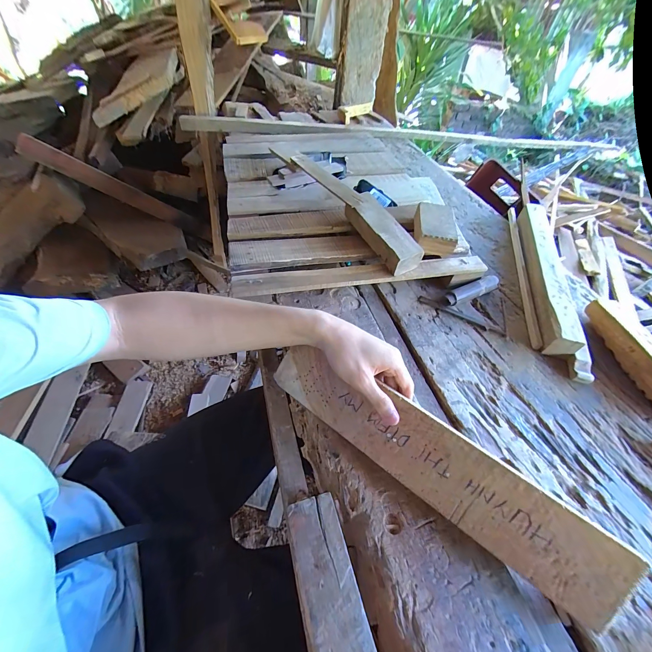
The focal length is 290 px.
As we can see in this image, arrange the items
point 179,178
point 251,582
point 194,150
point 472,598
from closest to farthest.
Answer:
1. point 472,598
2. point 251,582
3. point 194,150
4. point 179,178

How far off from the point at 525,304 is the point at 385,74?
125.7 cm

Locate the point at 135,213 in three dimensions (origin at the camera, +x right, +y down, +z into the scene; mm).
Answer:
(-924, -547, 1401)

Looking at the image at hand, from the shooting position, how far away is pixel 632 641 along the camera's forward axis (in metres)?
0.265

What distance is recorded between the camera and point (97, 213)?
4.721ft

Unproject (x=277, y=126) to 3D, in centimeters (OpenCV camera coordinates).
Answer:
(-17.2, -70.2, 101.5)

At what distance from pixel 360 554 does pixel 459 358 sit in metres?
0.304

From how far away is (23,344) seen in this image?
9.10 inches

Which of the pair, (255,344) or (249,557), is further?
(249,557)

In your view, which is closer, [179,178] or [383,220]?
[383,220]

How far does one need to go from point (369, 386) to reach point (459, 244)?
0.399 meters

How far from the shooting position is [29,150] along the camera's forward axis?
1149mm

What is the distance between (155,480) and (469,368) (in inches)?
20.46

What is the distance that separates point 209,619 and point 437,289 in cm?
60.1

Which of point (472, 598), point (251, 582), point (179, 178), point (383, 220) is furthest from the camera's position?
point (179, 178)

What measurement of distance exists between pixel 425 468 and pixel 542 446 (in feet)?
0.635

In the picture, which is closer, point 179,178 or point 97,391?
point 97,391

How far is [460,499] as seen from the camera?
0.299 meters

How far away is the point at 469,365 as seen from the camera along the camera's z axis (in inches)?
18.03

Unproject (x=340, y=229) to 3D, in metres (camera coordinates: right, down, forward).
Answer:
(0.030, -0.194, 0.581)

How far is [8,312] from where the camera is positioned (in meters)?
0.228

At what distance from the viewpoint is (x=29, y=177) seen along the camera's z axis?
48.05 inches

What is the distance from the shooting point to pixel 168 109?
54.96 inches
